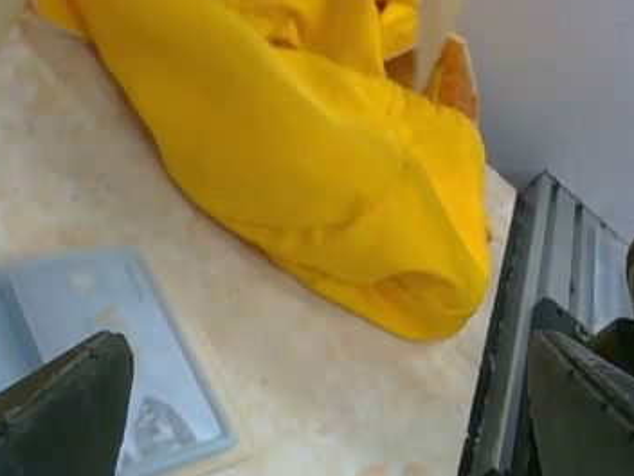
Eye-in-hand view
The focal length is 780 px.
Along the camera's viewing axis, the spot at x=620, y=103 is 68.4 centimeters out.
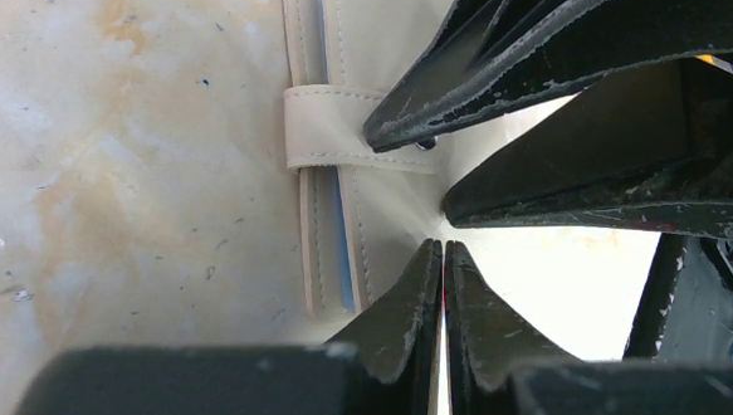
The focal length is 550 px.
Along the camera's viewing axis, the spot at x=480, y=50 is 11.4 centimeters out.
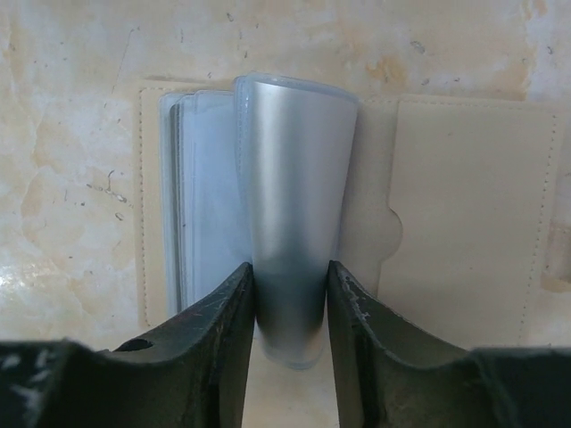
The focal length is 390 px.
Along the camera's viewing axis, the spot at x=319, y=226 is 13.0 centimeters out.
